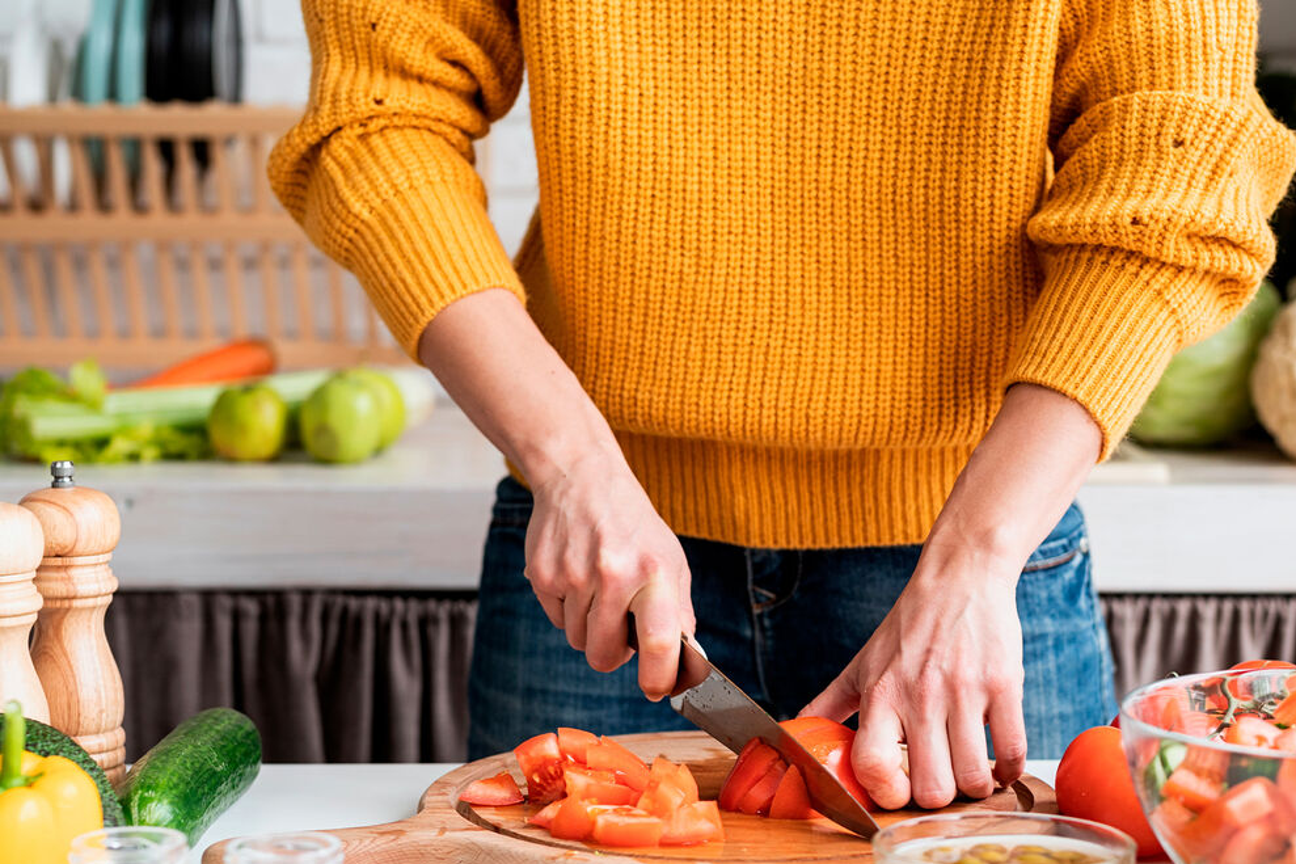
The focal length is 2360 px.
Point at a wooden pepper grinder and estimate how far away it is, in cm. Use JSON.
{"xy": [79, 616], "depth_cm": 136.0}
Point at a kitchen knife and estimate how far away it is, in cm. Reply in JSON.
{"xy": [758, 724], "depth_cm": 136.4}
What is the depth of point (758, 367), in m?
1.59
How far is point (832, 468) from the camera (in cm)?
163.6
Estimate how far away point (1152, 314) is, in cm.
143.4
